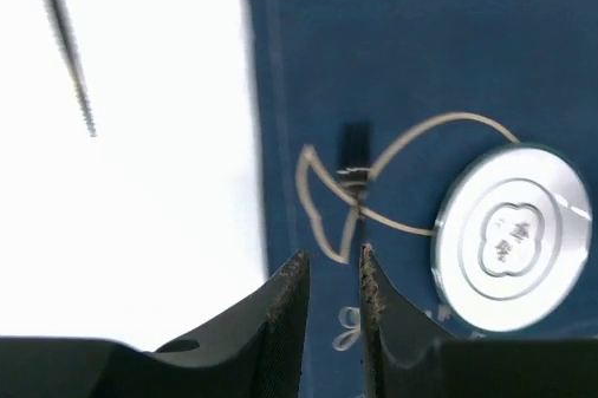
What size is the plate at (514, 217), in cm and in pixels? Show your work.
Physical span ≈ 17.3 cm
Edges: (469, 323), (553, 154)
Apparent span = sqrt((553 - 469)^2 + (323 - 154)^2) = 189 px
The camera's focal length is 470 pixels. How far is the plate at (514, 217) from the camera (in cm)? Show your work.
Depth = focal length * physical span / apparent span = 470 * 17.3 / 189 = 43.0 cm
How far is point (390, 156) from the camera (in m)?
0.38
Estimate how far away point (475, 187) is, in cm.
40.5
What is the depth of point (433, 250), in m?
0.40
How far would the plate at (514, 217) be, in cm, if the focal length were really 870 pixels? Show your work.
Depth = focal length * physical span / apparent span = 870 * 17.3 / 189 = 79.6 cm
